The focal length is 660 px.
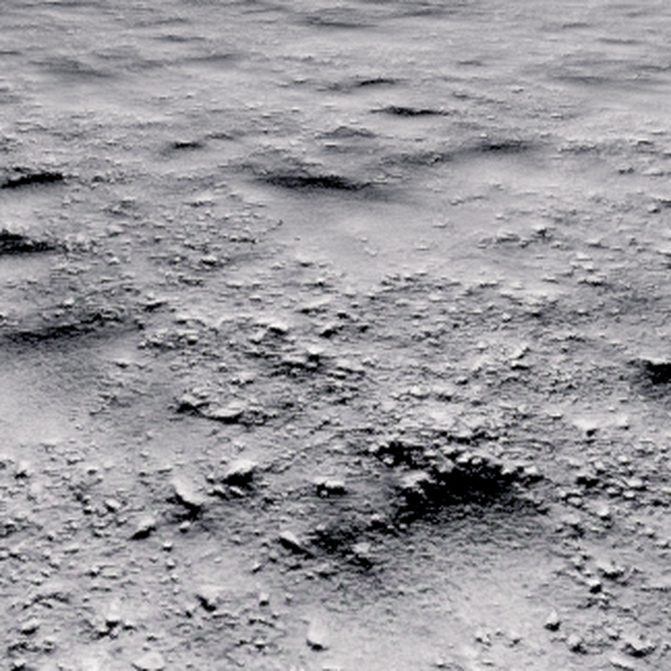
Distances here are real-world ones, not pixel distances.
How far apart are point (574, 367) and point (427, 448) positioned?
97cm

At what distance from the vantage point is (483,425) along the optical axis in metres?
3.12

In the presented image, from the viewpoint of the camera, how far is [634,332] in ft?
12.3

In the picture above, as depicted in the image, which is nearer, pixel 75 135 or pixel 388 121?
pixel 75 135

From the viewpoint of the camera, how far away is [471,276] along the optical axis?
418cm

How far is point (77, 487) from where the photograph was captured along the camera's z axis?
270 centimetres

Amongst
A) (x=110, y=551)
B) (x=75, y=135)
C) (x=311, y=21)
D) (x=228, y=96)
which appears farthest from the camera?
(x=311, y=21)

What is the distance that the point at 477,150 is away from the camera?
19.4 feet

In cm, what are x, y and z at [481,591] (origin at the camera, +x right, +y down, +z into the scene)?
(48, 88, 247)

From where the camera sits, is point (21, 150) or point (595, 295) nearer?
point (595, 295)

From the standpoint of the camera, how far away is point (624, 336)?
3.71m

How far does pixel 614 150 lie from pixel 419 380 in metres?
3.64

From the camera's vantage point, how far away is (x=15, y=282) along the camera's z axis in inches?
154

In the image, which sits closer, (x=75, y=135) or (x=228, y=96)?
(x=75, y=135)

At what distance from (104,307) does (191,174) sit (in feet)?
6.18

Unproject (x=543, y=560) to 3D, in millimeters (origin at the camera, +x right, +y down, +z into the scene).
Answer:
(721, 799, 2583)

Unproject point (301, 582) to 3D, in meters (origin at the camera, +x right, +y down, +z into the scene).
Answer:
(-0.14, 0.88, 2.44)

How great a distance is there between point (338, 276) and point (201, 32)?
6761mm

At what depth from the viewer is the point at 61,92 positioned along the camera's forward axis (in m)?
6.85

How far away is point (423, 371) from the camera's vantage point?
3411mm

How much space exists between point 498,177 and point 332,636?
161 inches

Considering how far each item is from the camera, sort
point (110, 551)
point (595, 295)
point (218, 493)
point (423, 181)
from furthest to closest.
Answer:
point (423, 181) > point (595, 295) > point (218, 493) > point (110, 551)

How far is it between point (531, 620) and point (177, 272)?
9.02 feet
